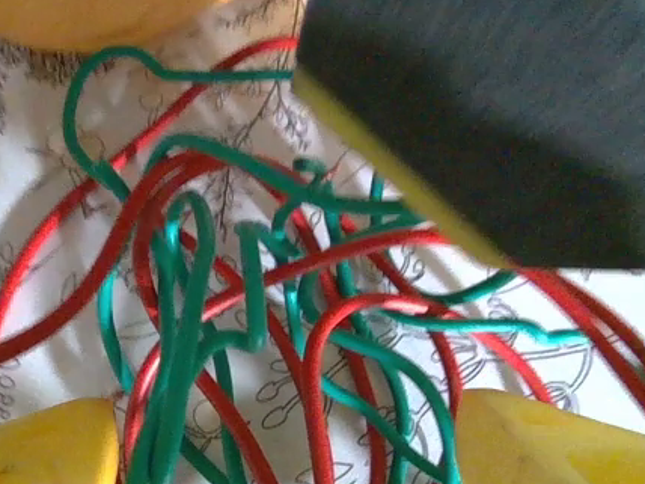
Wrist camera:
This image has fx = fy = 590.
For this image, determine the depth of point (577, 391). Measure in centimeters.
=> About 13.7 centimeters
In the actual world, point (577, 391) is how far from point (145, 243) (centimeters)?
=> About 10.0 centimeters
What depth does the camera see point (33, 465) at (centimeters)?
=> About 6.9 centimeters
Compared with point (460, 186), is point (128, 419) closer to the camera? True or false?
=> False
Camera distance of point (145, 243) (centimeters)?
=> About 11.1 centimeters
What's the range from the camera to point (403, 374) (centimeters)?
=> About 13.0 centimeters
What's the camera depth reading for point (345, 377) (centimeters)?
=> About 12.9 centimeters
